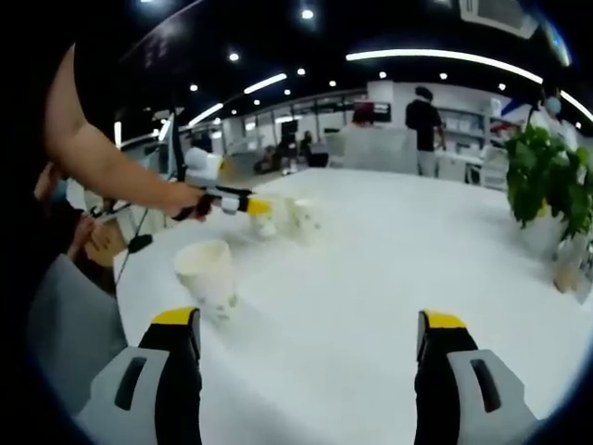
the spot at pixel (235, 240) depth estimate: 0.44 metres
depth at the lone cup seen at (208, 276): 0.18 metres
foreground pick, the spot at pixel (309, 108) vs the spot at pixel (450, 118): The spot at pixel (450, 118)
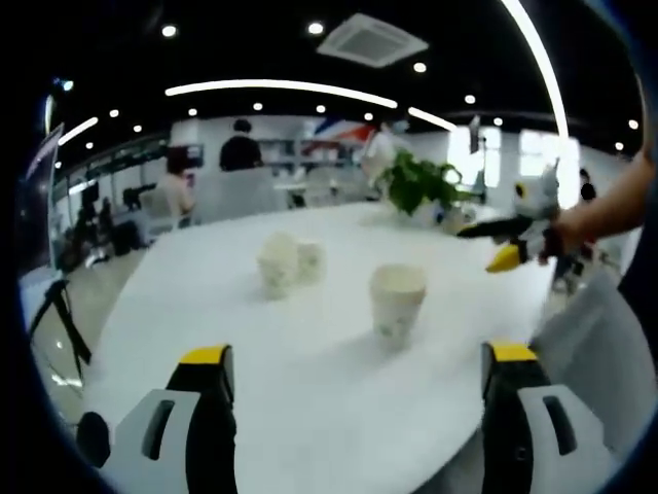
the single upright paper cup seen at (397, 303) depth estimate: 0.24 metres
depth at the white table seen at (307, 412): 0.18 metres
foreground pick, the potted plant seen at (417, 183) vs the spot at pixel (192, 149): The potted plant seen at (417, 183)
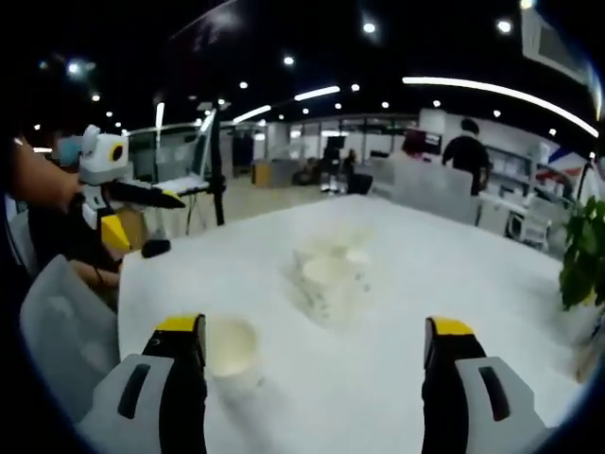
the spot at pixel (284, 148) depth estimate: 5.52 metres
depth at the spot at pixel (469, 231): 0.69 metres
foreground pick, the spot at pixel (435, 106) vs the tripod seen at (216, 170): The tripod seen at (216, 170)
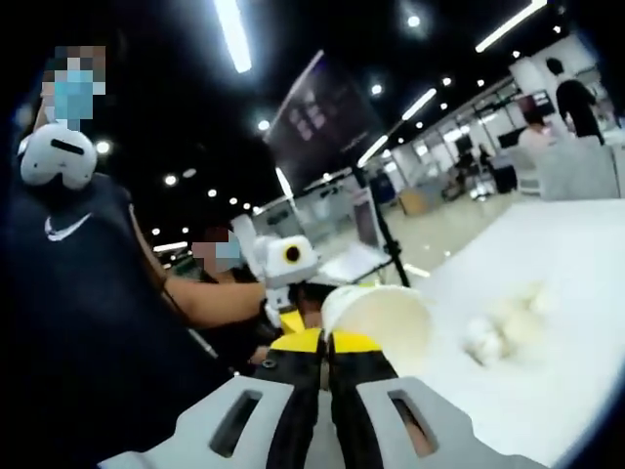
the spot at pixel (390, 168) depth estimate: 5.66 metres
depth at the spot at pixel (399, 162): 5.42 metres
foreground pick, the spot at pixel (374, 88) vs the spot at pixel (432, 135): The spot at pixel (374, 88)
